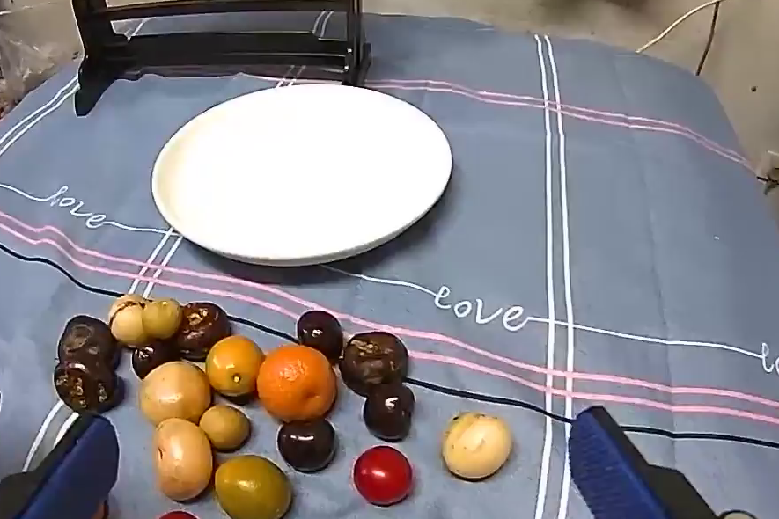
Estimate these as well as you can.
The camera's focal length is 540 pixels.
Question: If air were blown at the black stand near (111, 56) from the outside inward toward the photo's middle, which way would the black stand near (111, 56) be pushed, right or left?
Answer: right

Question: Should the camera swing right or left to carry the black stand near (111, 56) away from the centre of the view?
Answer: right

